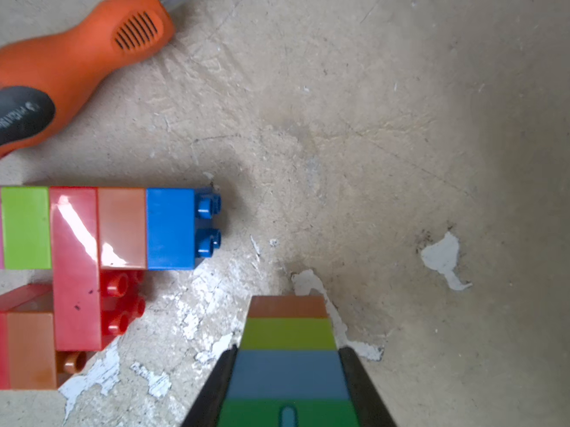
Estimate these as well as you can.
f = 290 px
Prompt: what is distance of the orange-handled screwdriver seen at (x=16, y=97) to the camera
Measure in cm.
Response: 11.4cm

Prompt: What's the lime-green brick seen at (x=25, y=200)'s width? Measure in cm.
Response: 1.8cm

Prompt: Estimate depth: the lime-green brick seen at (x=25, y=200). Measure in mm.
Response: 115mm

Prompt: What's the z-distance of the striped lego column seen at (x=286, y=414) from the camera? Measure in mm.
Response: 65mm

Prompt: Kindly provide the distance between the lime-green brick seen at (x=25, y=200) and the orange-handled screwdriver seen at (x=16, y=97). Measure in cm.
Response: 3.8cm

